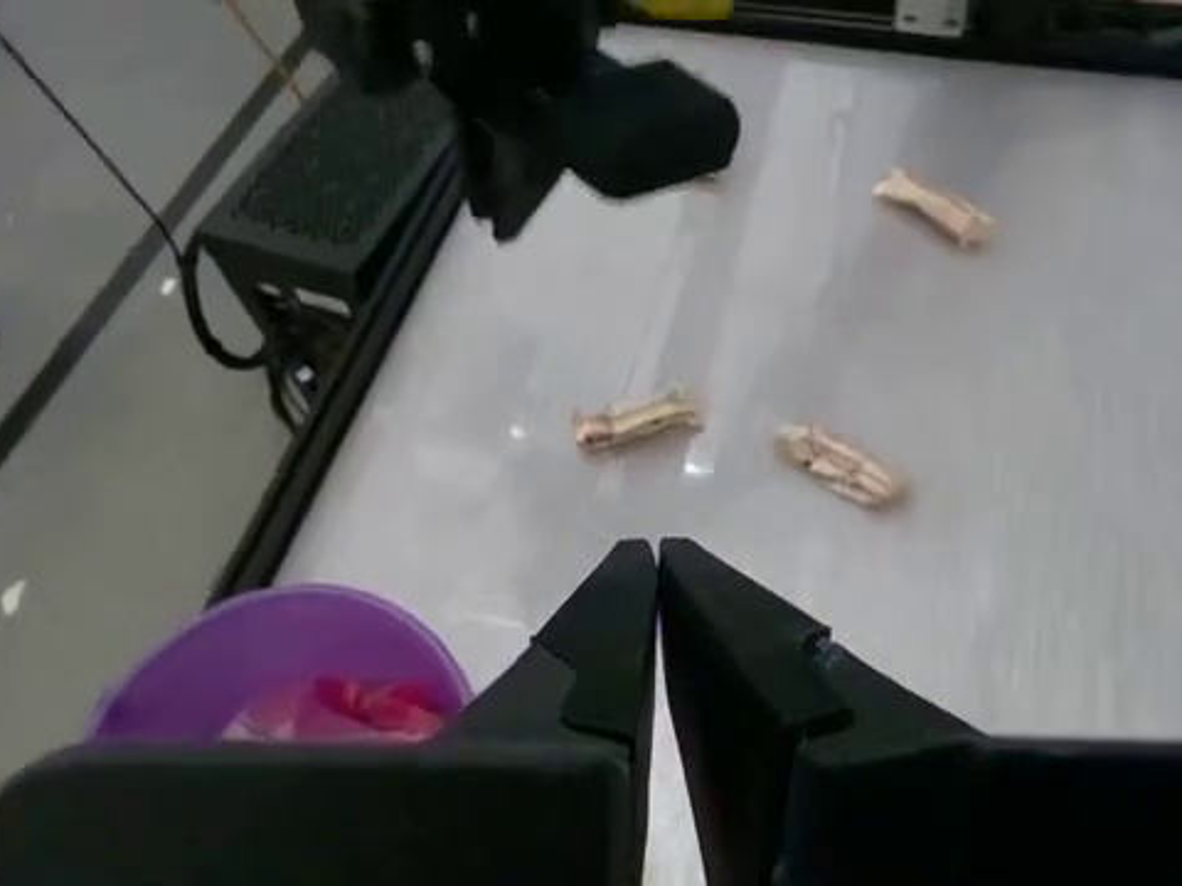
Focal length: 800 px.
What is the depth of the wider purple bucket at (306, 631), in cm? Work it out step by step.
Actual span ~ 11.7 cm
Opposite edges: (130, 675), (444, 645)
Span in the image = sqrt((444 - 130)**2 + (675 - 645)**2) = 315 px
Depth = focal length * actual span / span in the image = 800 * 11.7 / 315 = 29.7 cm
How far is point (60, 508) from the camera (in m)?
1.447
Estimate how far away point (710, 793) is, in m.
0.083
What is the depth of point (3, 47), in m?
2.264
